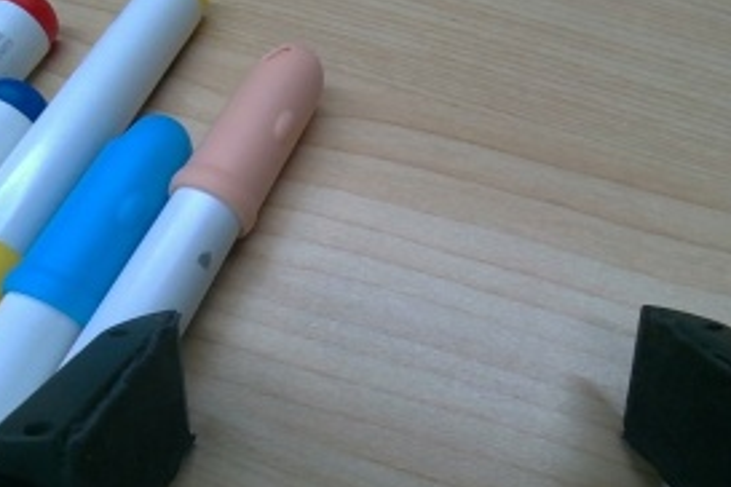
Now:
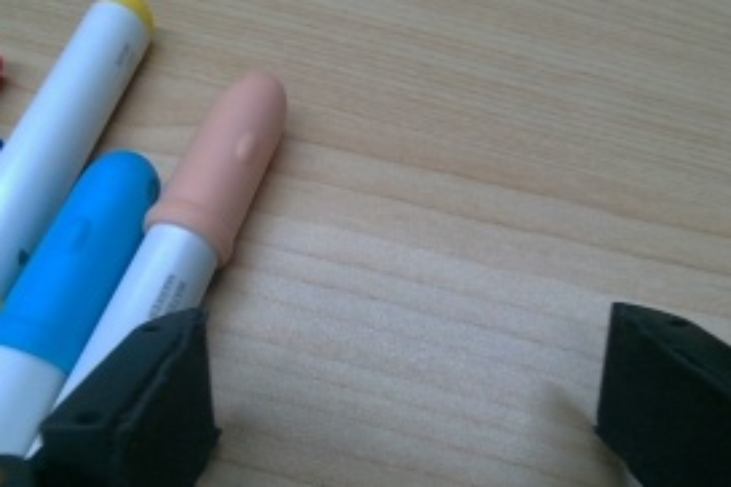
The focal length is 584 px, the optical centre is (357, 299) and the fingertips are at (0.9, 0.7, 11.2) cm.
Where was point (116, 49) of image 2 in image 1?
[165, 23]
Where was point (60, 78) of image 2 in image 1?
[106, 47]
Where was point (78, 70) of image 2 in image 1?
[126, 41]
